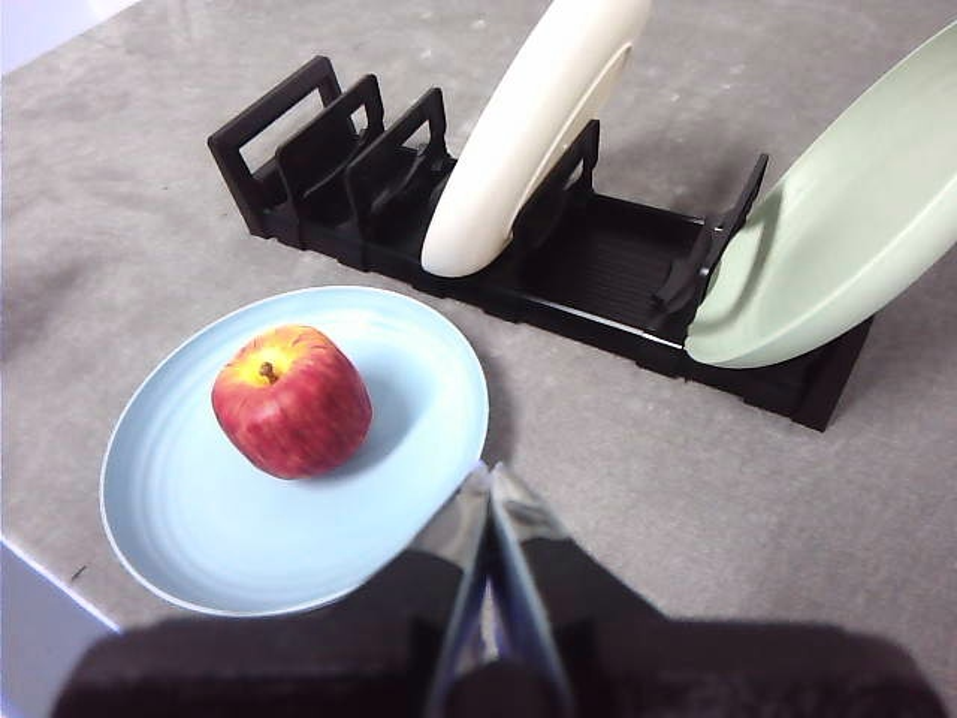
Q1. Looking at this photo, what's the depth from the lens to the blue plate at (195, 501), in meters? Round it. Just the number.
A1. 0.35

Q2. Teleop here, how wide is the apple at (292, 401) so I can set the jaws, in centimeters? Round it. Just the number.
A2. 6

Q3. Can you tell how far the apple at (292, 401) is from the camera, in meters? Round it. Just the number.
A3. 0.31

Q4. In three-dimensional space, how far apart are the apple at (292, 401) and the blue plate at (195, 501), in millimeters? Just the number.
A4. 95

